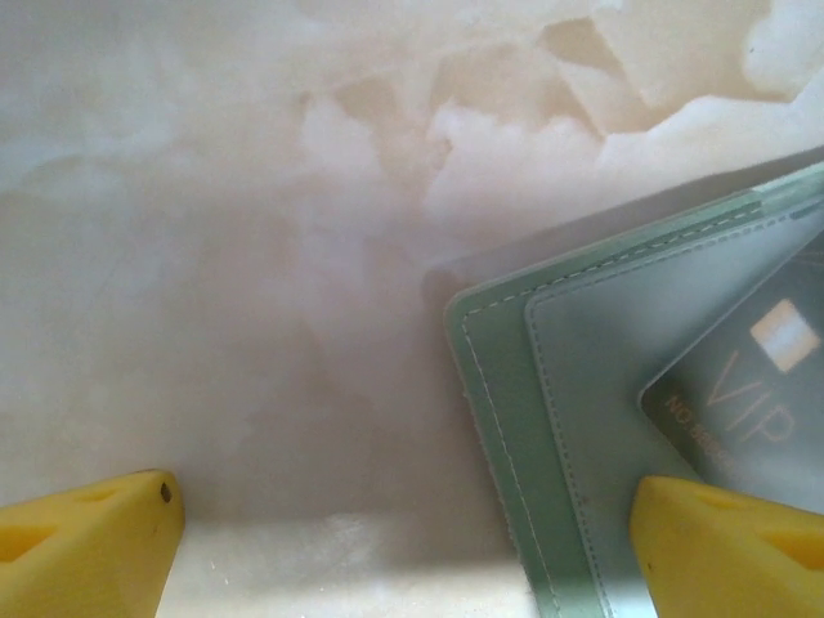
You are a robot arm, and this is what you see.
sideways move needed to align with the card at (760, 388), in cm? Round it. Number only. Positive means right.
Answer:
6
